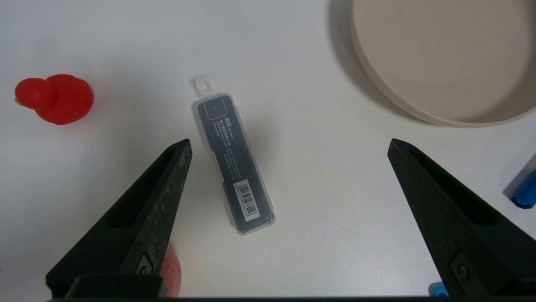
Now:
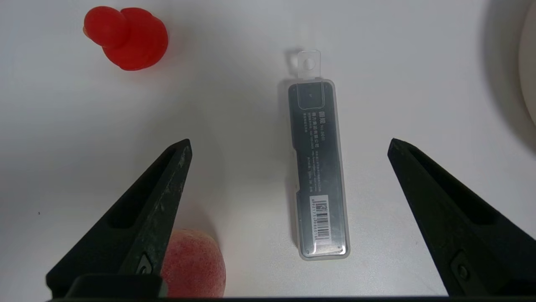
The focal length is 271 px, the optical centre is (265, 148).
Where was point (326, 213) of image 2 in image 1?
[250, 193]
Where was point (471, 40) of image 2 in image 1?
[323, 42]
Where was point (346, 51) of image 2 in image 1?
[237, 70]
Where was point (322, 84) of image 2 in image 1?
[222, 98]
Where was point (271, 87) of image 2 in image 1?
[185, 110]
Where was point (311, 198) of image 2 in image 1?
[235, 184]
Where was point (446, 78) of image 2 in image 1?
[313, 72]
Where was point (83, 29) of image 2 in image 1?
[16, 99]
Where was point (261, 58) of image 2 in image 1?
[173, 90]
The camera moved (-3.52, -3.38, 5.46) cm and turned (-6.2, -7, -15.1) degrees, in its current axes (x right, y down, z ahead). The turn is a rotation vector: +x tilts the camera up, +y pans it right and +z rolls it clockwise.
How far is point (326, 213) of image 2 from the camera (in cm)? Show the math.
Same point in image 1: (250, 193)
Lens distortion: small
With the camera's turn undone = (250, 193) rotated by (6.2, 7, 15.1) degrees = (276, 162)
Parallax in y = 162 - 213 = -51 px
Pixels from centre = 162 - 148 = 14 px
Depth = (focal length * move down - pixels from centre * move ahead) / parallax = (271 * (-3.38) - 14 * 5.46) / (-51) = (-915.98 - 76.44) / (-51) = -992.42 / (-51) = 19.5 cm
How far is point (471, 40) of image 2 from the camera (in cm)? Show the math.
Same point in image 1: (323, 42)
Lens distortion: small
With the camera's turn undone = (323, 42) rotated by (6.2, 7, 15.1) degrees = (395, 27)
Parallax in x = 395 - 471 = -76 px
Pixels from centre = 395 - 265 = 130 px
Depth = (focal length * move right - pixels from centre * move ahead) / parallax = (271 * (-3.52) - 130 * 5.46) / (-76) = (-953.92 - 709.8) / (-76) = -1663.72 / (-76) = 21.9 cm
